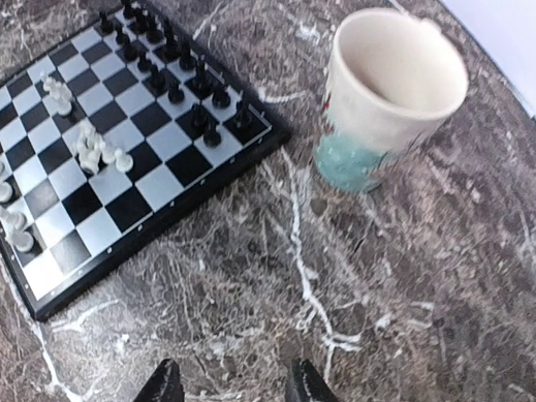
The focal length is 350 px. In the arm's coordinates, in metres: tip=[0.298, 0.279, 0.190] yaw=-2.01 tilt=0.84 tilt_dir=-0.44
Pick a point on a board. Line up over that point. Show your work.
Board: at (171, 189)
Spot straight below the gripper: (236, 350)
Gap right in the image: about -0.053 m
Gap up in the image: about 0.132 m
Image right, in the arm's axes = (cos(yaw), sin(yaw)) = (cos(-2.01), sin(-2.01)) = (-0.425, -0.905)
Image up, in the arm's axes = (-sin(yaw), cos(yaw)) = (0.905, -0.425)
Move = gap right * image right + gap up * image up = -0.053 * (-0.425, -0.905) + 0.132 * (0.905, -0.425) = (0.142, -0.008) m
Goal = tip + move = (0.298, 0.279) + (0.142, -0.008) = (0.440, 0.271) m
Length of the move = sqrt(0.142^2 + (-0.008)^2) = 0.142 m
Lined up before the move (within 0.02 m)? 0.142 >= 0.02, so no
